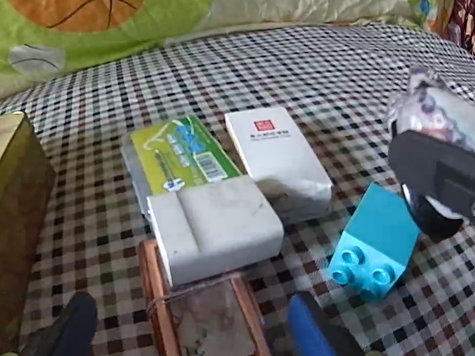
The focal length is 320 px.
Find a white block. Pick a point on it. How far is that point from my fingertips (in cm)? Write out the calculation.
Where the fingertips would meet: pixel (191, 296), depth ≈ 13.1 cm
White block: pixel (214, 228), depth ≈ 11.8 cm
Forward = object depth - fingertip depth = 11.8 - 13.1 = -1.3 cm
Right of the fingertips ≈ 0.8 cm
Down from the fingertips ≈ -3.0 cm
Distance = √(forward² + right² + down²) = √((-1.3)² + 0.8² + (-3.0)²) = 3.4 cm
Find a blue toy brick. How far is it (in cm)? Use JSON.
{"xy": [380, 237], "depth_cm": 11.3}
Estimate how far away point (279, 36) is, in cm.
35.3
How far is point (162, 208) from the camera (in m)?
0.12
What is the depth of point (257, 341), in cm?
10.7
